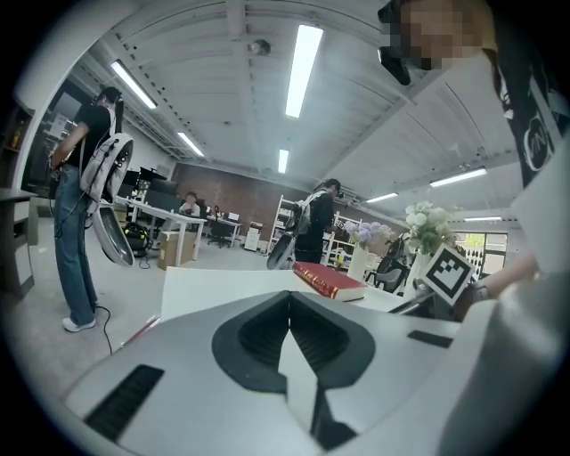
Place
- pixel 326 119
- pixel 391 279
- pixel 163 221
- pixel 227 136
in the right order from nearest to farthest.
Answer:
pixel 391 279 → pixel 326 119 → pixel 163 221 → pixel 227 136

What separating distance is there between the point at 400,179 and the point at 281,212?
357.9 cm

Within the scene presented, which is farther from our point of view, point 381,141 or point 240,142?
point 240,142

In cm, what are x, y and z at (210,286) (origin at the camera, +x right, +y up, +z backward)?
(-19.2, -14.9, -29.7)

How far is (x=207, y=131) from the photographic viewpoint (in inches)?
106.25

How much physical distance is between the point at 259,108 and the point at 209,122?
4.570 ft

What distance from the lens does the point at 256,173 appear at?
4.395m

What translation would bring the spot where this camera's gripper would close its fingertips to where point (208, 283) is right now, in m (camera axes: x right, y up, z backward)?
(-0.211, -0.094, -0.198)

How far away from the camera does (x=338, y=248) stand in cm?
448.3

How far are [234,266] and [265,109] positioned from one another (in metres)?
3.003

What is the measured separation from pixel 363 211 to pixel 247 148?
4400mm

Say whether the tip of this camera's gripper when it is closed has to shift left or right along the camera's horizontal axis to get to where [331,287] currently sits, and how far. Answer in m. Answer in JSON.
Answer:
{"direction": "right", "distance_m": 0.129}

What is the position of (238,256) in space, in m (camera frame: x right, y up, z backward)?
(-1.207, -0.738, -3.191)

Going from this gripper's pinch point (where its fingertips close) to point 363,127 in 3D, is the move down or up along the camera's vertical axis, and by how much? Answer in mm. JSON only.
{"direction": "up", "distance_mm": 1737}

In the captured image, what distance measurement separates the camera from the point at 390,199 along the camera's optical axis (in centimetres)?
393.5

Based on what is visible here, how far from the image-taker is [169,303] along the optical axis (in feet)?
0.592

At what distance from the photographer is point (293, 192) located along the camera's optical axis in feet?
15.288

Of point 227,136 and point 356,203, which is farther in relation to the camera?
point 356,203

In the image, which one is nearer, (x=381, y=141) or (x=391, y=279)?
(x=391, y=279)

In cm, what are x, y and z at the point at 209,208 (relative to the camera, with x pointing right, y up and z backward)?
(-264.9, 63.6, -423.5)

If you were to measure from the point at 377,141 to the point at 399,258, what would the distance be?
234.3cm

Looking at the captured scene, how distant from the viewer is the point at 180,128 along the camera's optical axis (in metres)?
2.407

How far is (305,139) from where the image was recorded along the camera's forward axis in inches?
100.58

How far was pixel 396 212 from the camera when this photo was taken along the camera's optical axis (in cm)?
454.3

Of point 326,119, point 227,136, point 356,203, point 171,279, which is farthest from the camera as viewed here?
point 356,203

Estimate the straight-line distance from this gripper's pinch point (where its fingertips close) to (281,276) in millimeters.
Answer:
428

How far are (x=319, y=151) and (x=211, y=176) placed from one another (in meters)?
3.660
